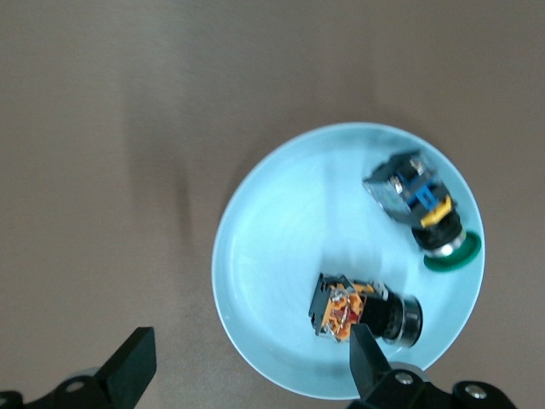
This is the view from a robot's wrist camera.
<question>Would a block dropped immediately to the image-right of the orange switch at pixel 364,311 crowd the space between the orange switch at pixel 364,311 and the green cap at pixel 454,255?</question>
<answer>yes</answer>
<question>If the hand sits mid-frame, which side of it, left or right, has more room to spare because of the green cap at pixel 454,255?</question>
<answer>left</answer>
<question>Does dragging the orange switch at pixel 364,311 rightward take it away from the middle of the image?</question>
<answer>yes</answer>
